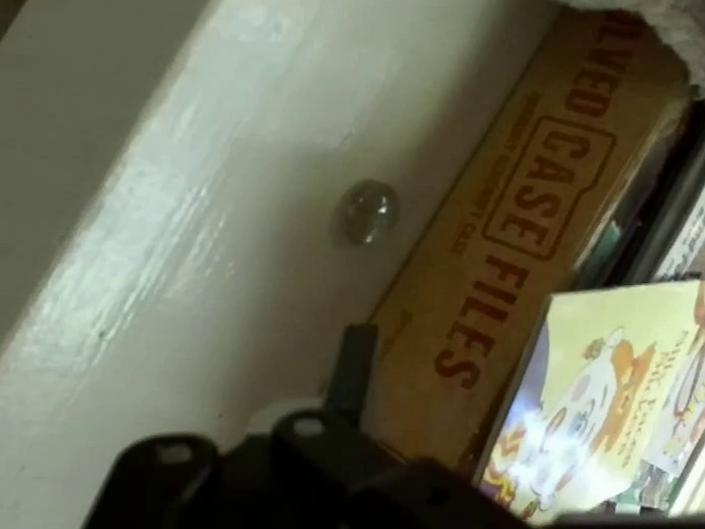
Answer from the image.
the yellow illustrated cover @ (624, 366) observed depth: 0.257 m
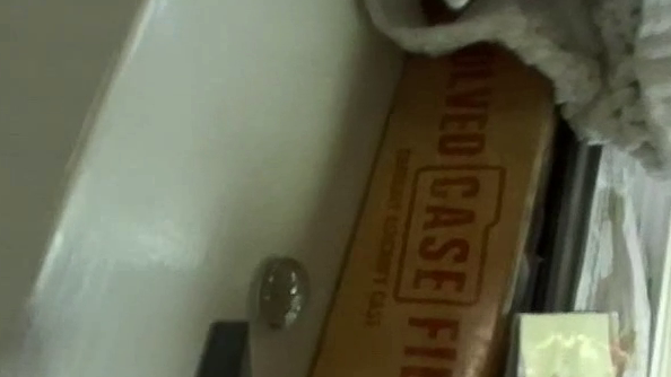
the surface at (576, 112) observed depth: 0.272 m
